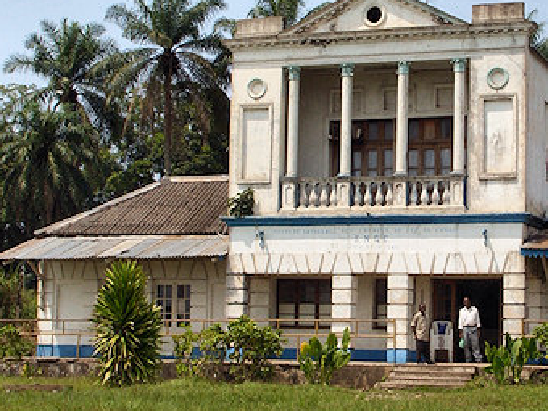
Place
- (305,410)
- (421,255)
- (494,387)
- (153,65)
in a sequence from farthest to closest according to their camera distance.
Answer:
(153,65), (421,255), (494,387), (305,410)

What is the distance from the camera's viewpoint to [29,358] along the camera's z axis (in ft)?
85.4

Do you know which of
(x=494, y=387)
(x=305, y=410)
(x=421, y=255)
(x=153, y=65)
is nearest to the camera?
(x=305, y=410)

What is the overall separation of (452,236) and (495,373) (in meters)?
3.77

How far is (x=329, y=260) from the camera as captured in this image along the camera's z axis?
26065 millimetres

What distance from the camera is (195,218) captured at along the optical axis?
2965cm

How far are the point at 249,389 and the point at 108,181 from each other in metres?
30.9

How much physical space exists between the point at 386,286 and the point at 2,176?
28456 millimetres

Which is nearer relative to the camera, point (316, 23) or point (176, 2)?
point (316, 23)

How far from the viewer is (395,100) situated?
90.9ft

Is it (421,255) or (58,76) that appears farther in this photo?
(58,76)

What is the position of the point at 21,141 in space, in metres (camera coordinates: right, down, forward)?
(-8.63, -2.22, 45.38)

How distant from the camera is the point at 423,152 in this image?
27423 mm

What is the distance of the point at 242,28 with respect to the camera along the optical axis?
2722 cm

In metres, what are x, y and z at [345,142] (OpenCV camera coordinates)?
(1.44, -1.27, 26.26)

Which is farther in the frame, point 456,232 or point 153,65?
point 153,65

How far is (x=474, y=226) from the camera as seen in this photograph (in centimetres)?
2504

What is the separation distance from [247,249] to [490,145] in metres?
5.39

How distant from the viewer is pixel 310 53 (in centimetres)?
2656

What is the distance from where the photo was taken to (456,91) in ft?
83.5

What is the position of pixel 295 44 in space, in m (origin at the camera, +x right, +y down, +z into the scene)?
(0.44, -3.29, 26.61)

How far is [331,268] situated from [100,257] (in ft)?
16.6

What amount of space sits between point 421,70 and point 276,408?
11.4 meters
